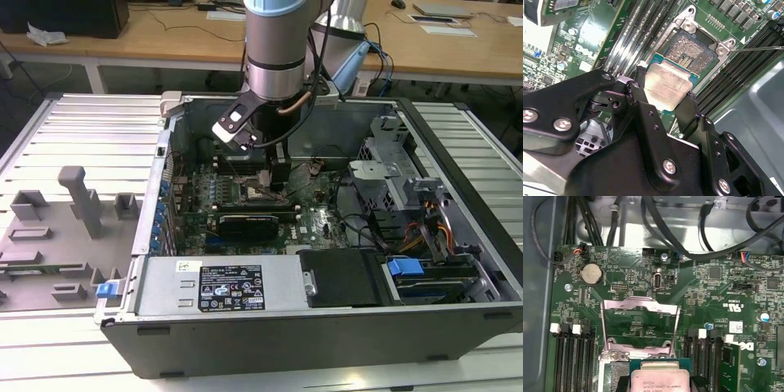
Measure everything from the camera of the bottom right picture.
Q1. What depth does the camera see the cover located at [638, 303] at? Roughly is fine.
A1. 8 in

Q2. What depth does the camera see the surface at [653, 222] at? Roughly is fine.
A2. 9 in

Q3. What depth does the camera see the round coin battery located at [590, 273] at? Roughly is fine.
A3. 8 in

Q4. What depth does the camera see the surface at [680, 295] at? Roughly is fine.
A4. 8 in

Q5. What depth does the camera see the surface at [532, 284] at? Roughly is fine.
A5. 7 in

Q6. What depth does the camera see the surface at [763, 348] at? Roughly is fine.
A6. 8 in

